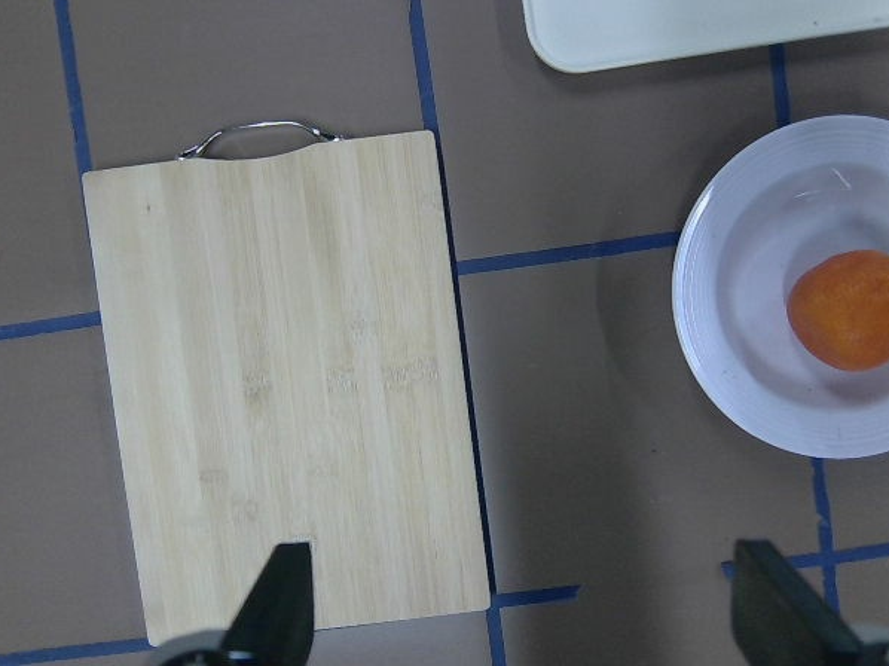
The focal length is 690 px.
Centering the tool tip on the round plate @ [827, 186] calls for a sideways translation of 230 millimetres right.
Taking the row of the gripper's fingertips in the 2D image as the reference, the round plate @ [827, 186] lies above it.
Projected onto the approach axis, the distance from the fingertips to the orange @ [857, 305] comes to 266 millimetres.
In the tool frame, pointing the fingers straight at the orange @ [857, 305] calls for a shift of 225 millimetres right and 32 millimetres up.
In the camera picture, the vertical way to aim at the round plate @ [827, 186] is up.
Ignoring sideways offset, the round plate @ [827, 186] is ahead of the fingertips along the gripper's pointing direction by 319 millimetres.
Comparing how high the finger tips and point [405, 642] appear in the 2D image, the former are higher.
